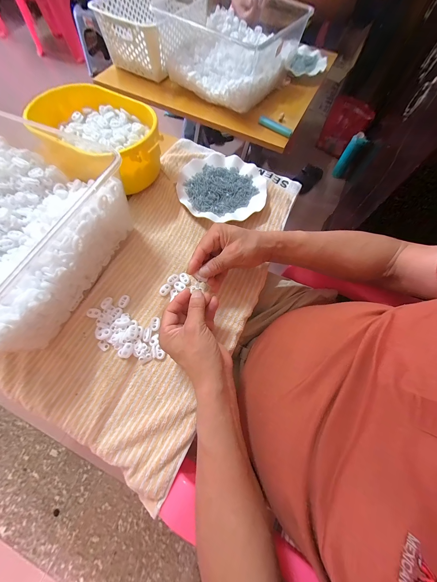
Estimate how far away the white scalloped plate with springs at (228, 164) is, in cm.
44.1
